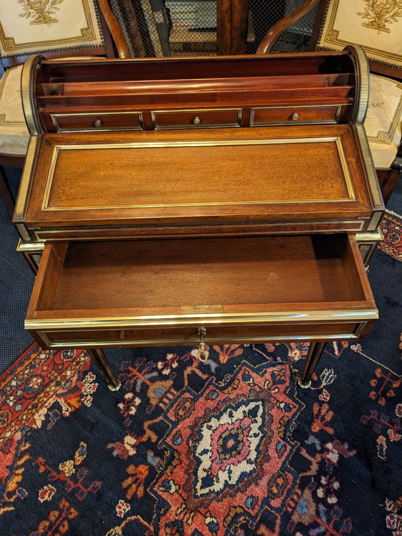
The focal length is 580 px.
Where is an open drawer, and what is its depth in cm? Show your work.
Pixel: (199, 290)
Edges: (33, 295), (368, 284)
Span in pixels = sqrt((368 - 33)^2 + (295 - 284)^2) = 335 px
Actual span ≈ 72.5 cm
Distance = focal length * actual span / span in pixels = 580 * 72.5 / 335 = 125.5 cm
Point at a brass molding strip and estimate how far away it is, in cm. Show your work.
Pixel: (201, 318)
Edges: (24, 324), (375, 313)
Span in pixels = sqrt((375 - 24)^2 + (324 - 313)^2) = 351 px
Actual span ≈ 67.7 cm
Distance = focal length * actual span / span in pixels = 580 * 67.7 / 351 = 111.9 cm
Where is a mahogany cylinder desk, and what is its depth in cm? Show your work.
Pixel: (198, 202)
Edges: (16, 210), (378, 194)
Span in pixels = sqrt((378 - 16)^2 + (210 - 194)^2) = 362 px
Actual span ≈ 79.1 cm
Distance = focal length * actual span / span in pixels = 580 * 79.1 / 362 = 126.7 cm
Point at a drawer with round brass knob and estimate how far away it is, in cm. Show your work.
Pixel: (97, 121)
Edges: (52, 122), (141, 121)
Span in pixels = sqrt((141 - 52)^2 + (122 - 121)^2) = 89 px
Actual span ≈ 20.0 cm
Distance = focal length * actual span / span in pixels = 580 * 20.0 / 89 = 130.3 cm
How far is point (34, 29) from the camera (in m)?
1.688
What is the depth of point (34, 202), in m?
1.207
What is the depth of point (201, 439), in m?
1.429
